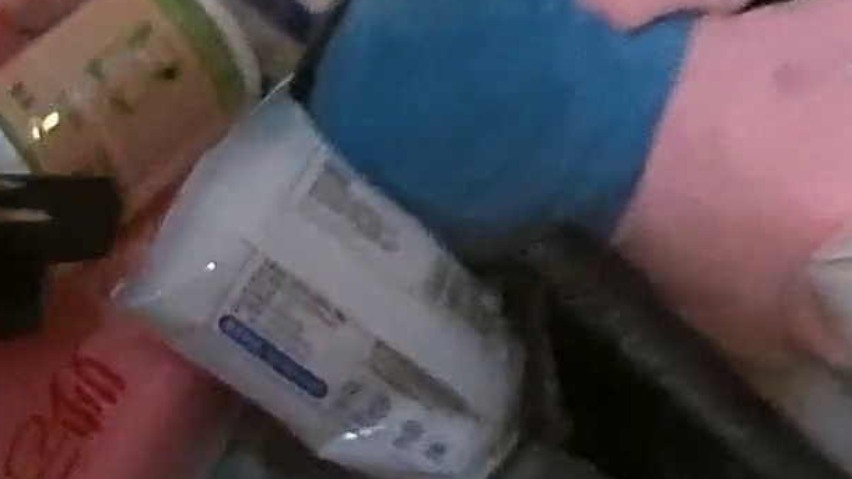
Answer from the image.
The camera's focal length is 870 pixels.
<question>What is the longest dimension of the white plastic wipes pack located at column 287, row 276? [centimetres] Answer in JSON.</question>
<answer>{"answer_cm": 10}</answer>
